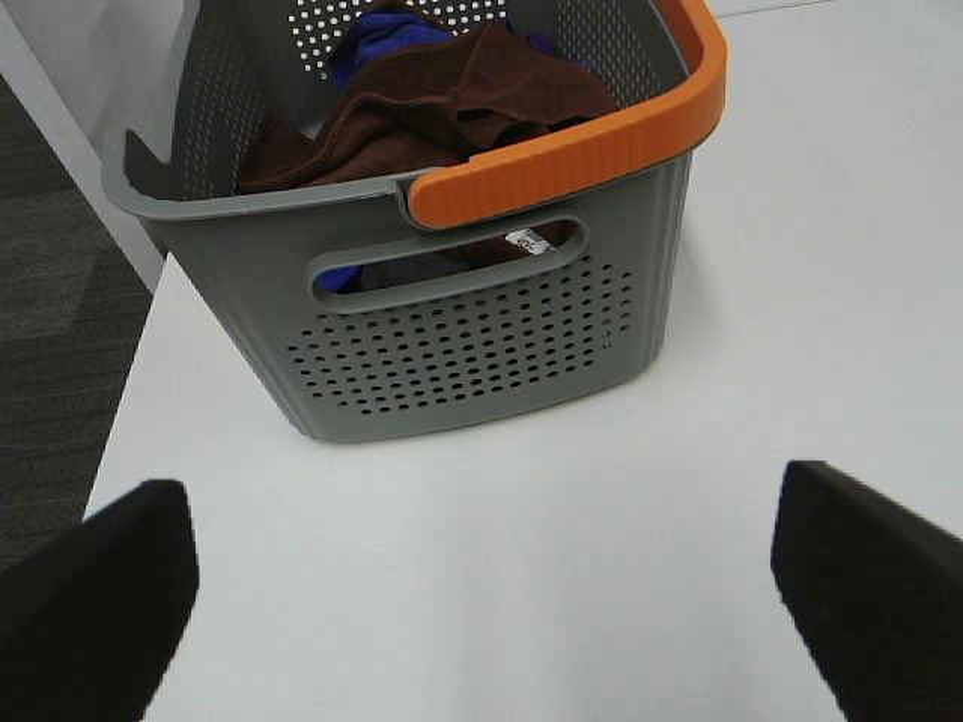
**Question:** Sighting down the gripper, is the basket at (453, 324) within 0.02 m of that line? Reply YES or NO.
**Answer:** NO

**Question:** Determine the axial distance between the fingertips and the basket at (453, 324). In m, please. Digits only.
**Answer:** 0.226

